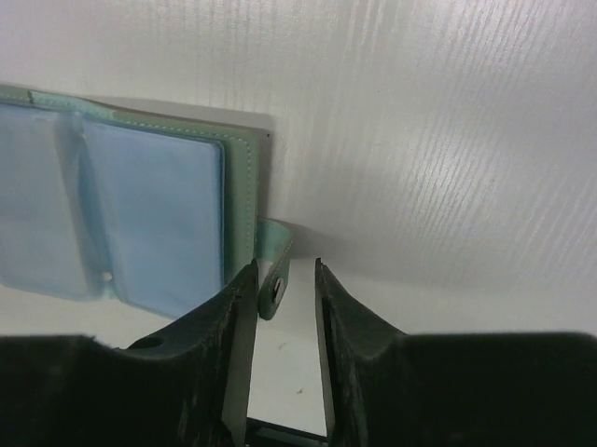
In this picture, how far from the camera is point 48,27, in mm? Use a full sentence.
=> The distance between the lens and point 48,27 is 139 millimeters.
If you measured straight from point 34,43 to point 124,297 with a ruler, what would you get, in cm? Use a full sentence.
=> The Euclidean distance from point 34,43 to point 124,297 measures 11.7 centimeters.
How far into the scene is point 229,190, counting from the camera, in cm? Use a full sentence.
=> Point 229,190 is at a depth of 14.1 centimeters.
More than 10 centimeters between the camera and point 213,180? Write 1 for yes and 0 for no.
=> 1
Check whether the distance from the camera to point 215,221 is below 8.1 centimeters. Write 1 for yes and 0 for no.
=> 0
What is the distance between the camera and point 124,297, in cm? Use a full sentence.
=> Point 124,297 appears at a camera distance of 18.5 centimeters.
